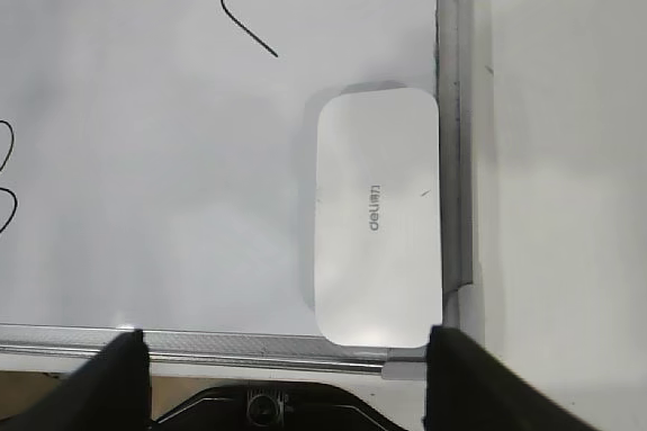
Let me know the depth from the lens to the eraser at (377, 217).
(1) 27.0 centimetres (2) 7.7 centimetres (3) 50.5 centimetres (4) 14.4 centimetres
1

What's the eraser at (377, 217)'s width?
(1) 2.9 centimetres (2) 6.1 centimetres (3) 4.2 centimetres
2

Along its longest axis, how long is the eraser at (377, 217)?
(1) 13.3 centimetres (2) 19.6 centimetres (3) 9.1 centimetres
1

